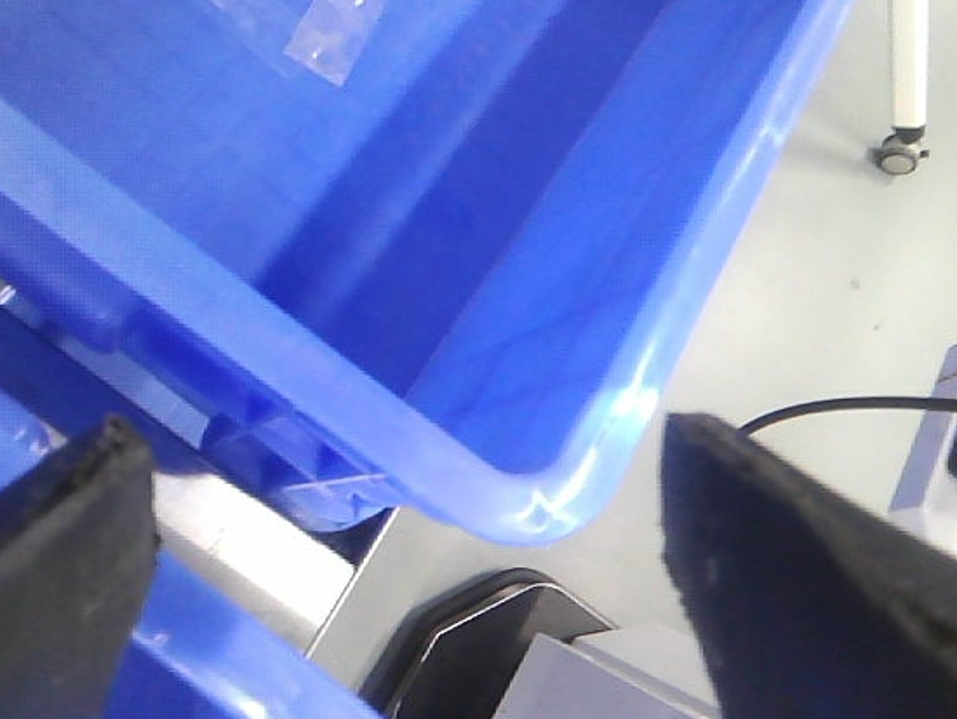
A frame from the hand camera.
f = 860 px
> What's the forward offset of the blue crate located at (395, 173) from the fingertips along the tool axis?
Looks like 282 mm.
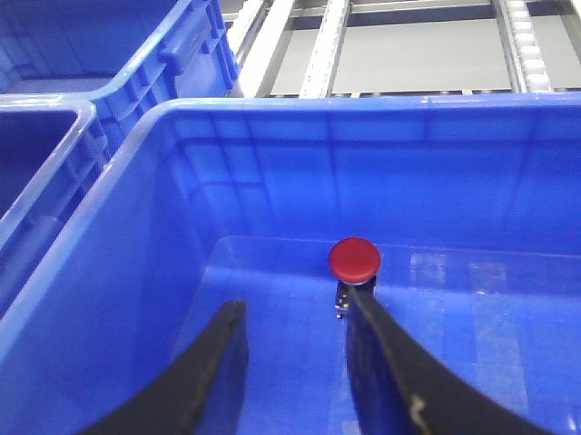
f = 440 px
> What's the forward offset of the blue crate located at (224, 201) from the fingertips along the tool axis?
Looks like 286 mm.
